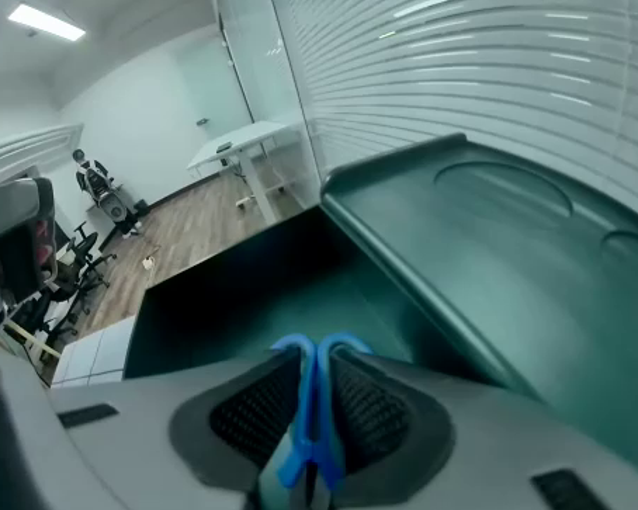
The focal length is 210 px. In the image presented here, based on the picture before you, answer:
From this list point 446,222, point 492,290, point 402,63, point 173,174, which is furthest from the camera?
point 173,174

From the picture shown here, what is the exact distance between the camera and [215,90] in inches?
102.14

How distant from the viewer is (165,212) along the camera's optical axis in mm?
2959

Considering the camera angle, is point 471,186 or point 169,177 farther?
point 169,177

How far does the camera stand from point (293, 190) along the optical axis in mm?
2034

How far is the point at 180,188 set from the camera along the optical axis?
3.353 metres

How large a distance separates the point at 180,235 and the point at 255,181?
146.5 cm

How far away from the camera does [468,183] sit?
11.3 centimetres

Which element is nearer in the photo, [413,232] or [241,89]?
[413,232]

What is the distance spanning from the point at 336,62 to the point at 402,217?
22.58 inches

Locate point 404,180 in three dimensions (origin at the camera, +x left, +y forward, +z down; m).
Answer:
(-0.057, 0.131, -0.050)

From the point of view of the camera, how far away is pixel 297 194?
6.268 ft

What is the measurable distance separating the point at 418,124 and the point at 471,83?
5.24 inches

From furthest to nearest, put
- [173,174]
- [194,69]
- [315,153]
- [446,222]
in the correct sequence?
[173,174] → [194,69] → [315,153] → [446,222]

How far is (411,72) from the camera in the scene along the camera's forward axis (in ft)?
0.884

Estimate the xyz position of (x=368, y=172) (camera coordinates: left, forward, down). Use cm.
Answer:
(-3.5, 13.9, -5.8)

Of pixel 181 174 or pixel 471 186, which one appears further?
pixel 181 174

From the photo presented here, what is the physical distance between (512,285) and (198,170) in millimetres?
4169

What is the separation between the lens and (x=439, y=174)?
0.127m

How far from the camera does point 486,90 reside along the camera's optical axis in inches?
7.17

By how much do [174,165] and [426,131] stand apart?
4.096 metres

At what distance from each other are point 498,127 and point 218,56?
13.059 ft

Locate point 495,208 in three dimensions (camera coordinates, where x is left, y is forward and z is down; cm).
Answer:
(-9.5, 9.3, -2.4)
